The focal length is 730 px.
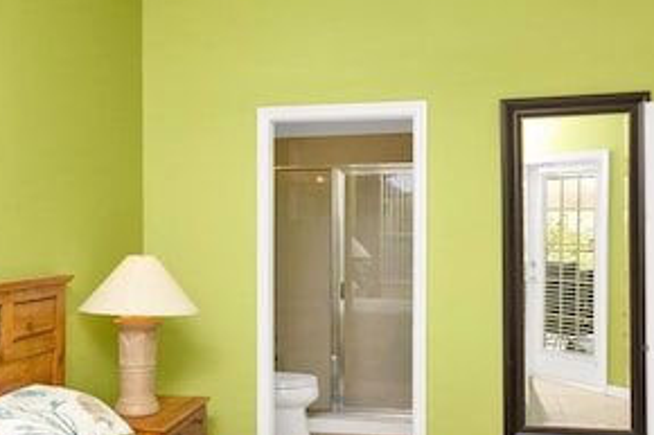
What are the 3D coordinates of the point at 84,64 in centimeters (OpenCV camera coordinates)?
(-111, -70, 341)

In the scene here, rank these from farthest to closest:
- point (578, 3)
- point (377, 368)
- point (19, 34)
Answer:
point (377, 368)
point (578, 3)
point (19, 34)

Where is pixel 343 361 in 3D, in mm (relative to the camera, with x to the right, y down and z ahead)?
(134, 1097, 5534)

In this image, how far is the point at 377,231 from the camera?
5.58 m

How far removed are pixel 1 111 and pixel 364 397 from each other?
3541mm

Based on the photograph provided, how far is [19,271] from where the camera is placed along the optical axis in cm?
290

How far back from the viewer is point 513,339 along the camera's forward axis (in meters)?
3.51

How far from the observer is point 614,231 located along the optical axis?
11.5ft

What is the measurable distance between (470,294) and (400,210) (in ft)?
6.57

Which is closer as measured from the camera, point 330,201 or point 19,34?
point 19,34

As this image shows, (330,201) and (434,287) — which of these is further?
(330,201)

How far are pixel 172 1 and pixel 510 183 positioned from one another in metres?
2.04

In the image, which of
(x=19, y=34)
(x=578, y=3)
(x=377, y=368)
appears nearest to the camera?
(x=19, y=34)

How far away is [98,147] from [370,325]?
2738 millimetres

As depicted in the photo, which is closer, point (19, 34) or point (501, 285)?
point (19, 34)

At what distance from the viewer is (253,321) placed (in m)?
3.85

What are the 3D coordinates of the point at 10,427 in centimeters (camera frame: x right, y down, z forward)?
(-94, 63, 220)

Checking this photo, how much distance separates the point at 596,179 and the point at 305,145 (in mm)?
2631

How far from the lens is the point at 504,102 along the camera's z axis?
354 cm

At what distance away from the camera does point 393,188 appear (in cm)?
555

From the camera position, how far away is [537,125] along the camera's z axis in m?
3.56

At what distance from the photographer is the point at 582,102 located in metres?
3.47

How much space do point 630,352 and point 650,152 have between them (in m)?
0.95
